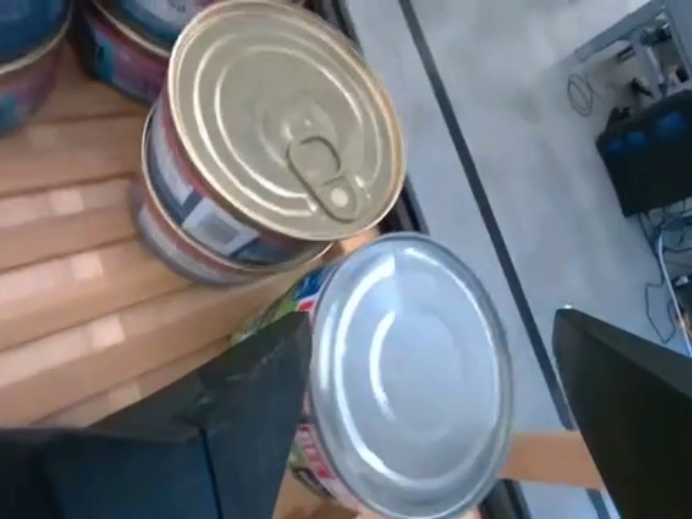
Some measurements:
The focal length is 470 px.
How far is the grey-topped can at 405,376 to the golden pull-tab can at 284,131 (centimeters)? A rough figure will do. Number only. 9
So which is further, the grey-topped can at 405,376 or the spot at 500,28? spot at 500,28
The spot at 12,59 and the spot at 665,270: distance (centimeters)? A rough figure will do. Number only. 281
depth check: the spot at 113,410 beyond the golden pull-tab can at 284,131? Yep.
